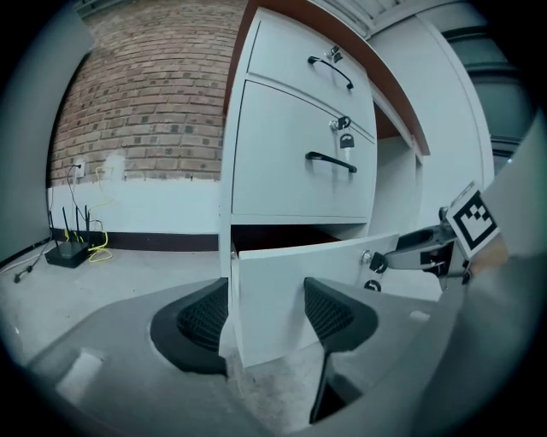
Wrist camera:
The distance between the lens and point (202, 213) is 0.586 metres.
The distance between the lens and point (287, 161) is 0.159 metres.
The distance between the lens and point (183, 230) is 0.550 metres.
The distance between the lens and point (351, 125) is 0.193 metres.
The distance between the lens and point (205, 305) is 0.061 metres.
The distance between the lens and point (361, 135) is 0.208 metres.
